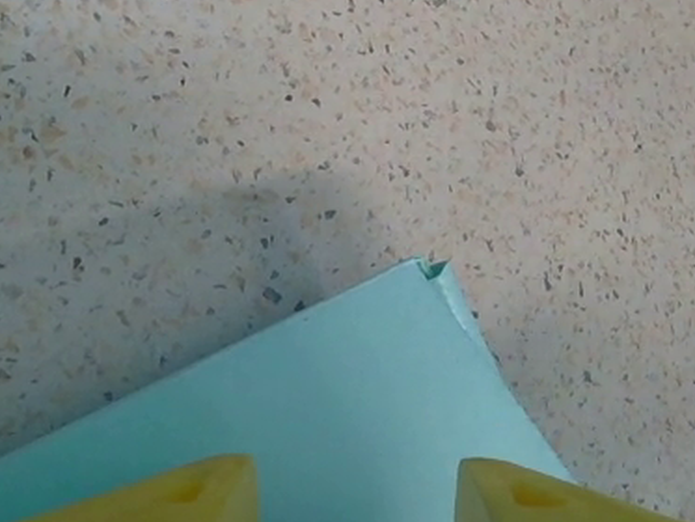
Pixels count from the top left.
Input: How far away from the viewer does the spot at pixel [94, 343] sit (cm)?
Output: 14.6 cm
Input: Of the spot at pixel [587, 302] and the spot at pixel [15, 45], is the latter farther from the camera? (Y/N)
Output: N
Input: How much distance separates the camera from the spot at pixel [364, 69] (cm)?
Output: 20.5 cm
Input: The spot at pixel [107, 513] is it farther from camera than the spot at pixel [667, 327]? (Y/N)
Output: N
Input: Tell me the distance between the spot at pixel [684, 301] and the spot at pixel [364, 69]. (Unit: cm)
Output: 15.3 cm
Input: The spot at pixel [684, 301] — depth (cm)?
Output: 26.9 cm
